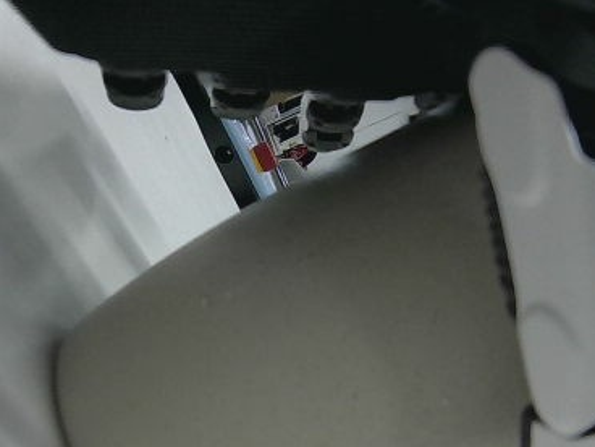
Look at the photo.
nearest to cam (the point at (178,26)|the cup seen at (306,363)): point at (178,26)
3D dist the point at (468,329) to the cup seen at (306,363) (inches): 1.1
measured distance the point at (568,429) to the point at (122,136) (inches): 10.2
sensor-to-point at (122,136) distance (inches): 12.5
closer to viewer the point at (80,342) vs the point at (468,329): point at (468,329)
direct distance the point at (414,373)–the point at (178,26) (inches): 2.7
camera depth of the point at (568,429) (inches): 3.4
the point at (414,156) distance from the point at (80,342) (inches): 3.1
